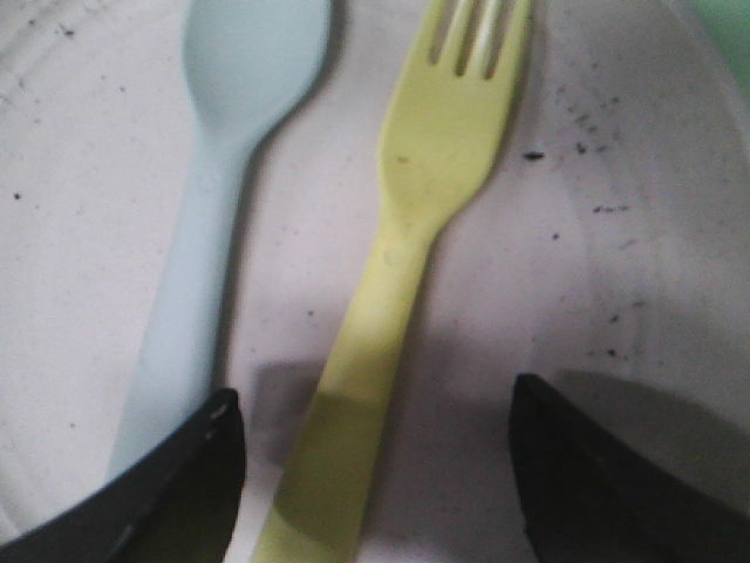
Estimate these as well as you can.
If someone who confuses left with right were asked to point at the object on the right here, which would they point at, the stubby yellow plastic fork @ (x=451, y=102) or the spoon @ (x=253, y=53)? the spoon
If the camera wanted to lean toward the spoon @ (x=253, y=53), which way would it lean, right or left? left
